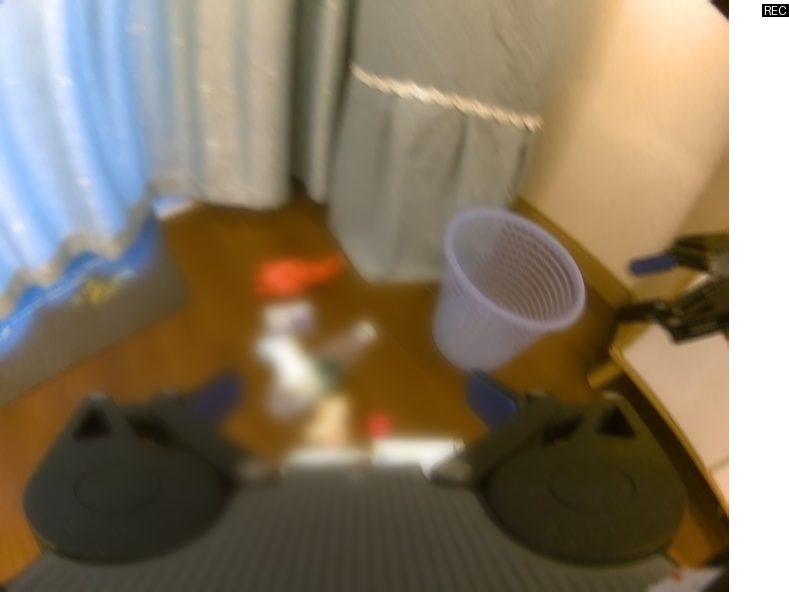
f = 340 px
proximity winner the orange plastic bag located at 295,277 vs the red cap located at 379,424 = red cap
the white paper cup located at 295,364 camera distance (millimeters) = 481
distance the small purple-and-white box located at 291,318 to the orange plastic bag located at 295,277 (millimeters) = 76
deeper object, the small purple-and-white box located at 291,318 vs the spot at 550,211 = spot at 550,211
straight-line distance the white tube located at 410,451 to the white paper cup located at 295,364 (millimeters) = 211
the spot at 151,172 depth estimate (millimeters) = 624
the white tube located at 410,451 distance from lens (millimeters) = 457
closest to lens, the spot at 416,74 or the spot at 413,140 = spot at 416,74
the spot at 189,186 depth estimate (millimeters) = 683
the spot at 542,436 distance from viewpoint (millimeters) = 77
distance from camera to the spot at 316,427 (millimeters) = 460
